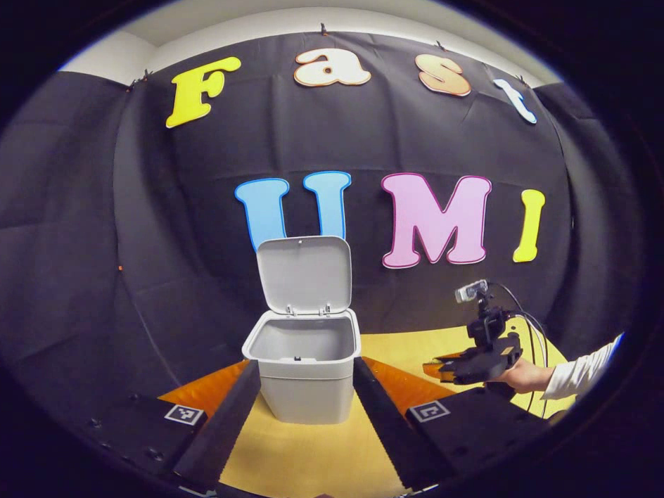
**What's the depth to the spot at pixel x=483, y=192 (inches)? Roughly is fine.**
approx. 23 in

**Which would the camera see as farther away: the spot at pixel x=448, y=191 or the spot at pixel x=233, y=245?**
the spot at pixel x=233, y=245

**Depth of the spot at pixel x=324, y=298 from the viewer (inches)? Roughly is fine.**
approx. 19 in

**Depth to the spot at pixel x=186, y=208, please. Use inches. Roughly is fine.**
approx. 25 in

**Measure the spot at pixel x=447, y=205 to the spot at pixel x=324, y=298, straight line. Use inches. Roughly is fine.**
approx. 18 in

**How far away does the spot at pixel x=447, y=205 sit from the point where this was shot (inches)? Roughly is fine.**
approx. 23 in

**Depth of the spot at pixel x=327, y=348 from the viewer (inches)? Roughly is fine.**
approx. 21 in

